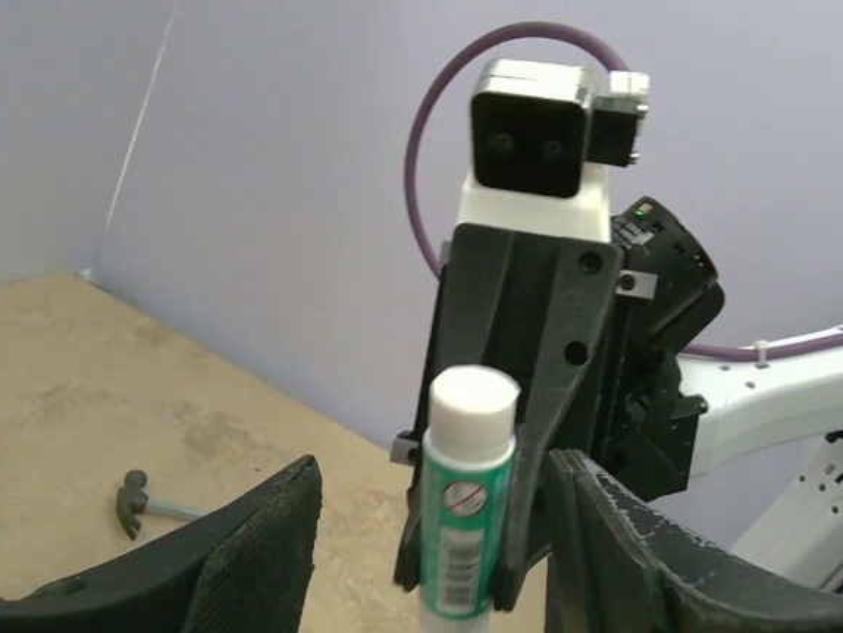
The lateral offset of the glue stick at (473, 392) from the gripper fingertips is 7 millimetres to the right.
